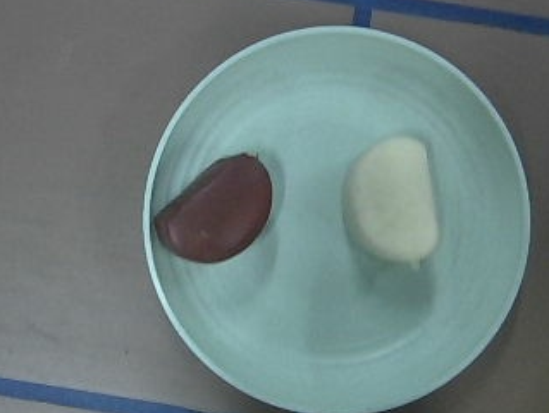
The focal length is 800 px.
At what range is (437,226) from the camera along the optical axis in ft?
1.45

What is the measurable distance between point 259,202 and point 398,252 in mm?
75

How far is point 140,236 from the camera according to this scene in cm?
43.6

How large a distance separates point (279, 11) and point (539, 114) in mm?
154

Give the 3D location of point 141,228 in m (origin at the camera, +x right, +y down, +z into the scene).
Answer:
(-0.073, 0.012, 0.436)

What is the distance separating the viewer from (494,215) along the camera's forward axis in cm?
43.2

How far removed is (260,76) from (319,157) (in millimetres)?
55

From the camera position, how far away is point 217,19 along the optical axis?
1.456 ft

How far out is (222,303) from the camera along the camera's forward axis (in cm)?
43.2

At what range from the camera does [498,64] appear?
452 mm

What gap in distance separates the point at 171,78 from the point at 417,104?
136 millimetres

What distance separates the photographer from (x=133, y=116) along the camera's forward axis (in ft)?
1.44

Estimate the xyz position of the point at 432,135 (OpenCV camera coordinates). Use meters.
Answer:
(0.086, -0.039, 0.443)

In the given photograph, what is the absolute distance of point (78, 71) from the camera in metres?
0.44

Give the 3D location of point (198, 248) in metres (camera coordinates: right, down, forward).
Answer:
(-0.038, 0.021, 0.396)

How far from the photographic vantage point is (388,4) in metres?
0.45

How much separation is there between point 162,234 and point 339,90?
12.8cm

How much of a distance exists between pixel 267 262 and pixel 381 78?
0.387 feet

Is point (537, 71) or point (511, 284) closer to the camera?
point (511, 284)
